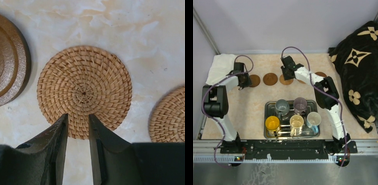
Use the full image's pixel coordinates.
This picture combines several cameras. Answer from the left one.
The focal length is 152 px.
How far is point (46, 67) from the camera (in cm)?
16.7
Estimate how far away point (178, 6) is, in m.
0.15
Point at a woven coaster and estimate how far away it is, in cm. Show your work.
Location: (84, 90)
Opposite edges: (39, 106), (129, 75)
Size in pixels = sqrt((129 - 39)**2 + (106 - 75)**2) = 95 px
True size ~ 10.7 cm
Distance = focal length * true size / size in pixels = 152 * 10.7 / 95 = 17.1 cm
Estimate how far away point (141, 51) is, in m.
0.16
